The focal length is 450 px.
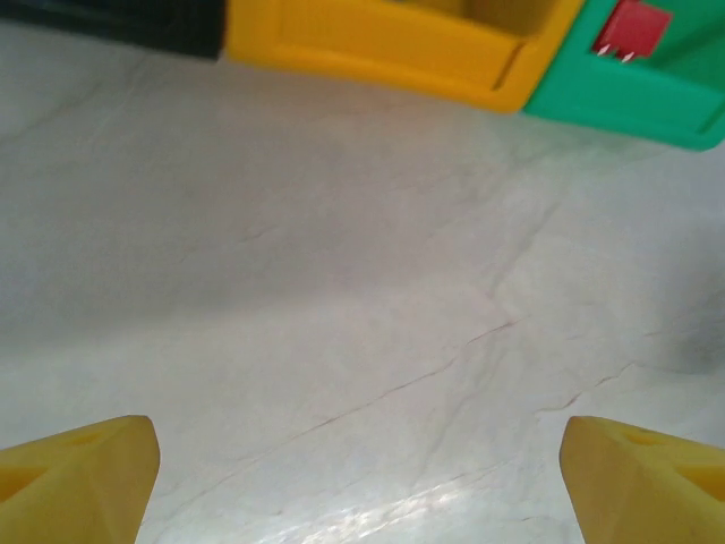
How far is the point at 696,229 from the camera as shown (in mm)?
261

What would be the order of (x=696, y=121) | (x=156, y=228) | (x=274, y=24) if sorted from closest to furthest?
(x=274, y=24) → (x=156, y=228) → (x=696, y=121)

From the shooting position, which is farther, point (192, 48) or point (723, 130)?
point (723, 130)

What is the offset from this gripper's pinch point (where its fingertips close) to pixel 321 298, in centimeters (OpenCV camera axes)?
(-1.5, -2.5, 9.0)

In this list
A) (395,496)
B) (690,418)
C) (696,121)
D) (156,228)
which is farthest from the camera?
(690,418)

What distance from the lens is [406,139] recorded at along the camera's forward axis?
201 millimetres

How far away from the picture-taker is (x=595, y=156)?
23.8 centimetres

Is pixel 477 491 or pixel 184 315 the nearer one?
pixel 184 315

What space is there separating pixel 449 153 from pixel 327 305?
9.2 centimetres

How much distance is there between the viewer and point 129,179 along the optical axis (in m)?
0.162

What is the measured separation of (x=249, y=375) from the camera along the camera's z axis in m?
0.171

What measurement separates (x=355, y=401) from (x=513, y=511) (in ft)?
0.317

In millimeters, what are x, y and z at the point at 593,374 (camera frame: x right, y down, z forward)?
(122, 52, 228)

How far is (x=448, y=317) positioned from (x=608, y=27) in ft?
0.486

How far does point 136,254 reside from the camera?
0.528 ft

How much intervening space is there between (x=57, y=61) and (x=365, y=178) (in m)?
0.121

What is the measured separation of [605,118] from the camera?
0.645ft

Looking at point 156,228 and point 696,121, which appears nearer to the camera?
point 156,228

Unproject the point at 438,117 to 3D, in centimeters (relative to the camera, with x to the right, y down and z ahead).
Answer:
(3.9, -7.3, 20.7)

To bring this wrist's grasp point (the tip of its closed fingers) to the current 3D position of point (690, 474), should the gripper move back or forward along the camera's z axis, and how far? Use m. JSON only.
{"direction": "back", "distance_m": 0.024}

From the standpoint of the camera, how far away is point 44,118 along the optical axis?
0.154 meters

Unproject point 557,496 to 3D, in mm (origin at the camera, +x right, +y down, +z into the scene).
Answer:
(99, 109, 215)

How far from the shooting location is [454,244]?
206mm

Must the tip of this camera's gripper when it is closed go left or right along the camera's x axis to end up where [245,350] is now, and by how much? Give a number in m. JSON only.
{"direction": "left", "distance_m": 0.043}

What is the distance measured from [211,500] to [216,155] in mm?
130

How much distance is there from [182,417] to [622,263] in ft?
0.753

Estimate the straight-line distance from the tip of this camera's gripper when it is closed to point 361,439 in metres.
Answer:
0.098
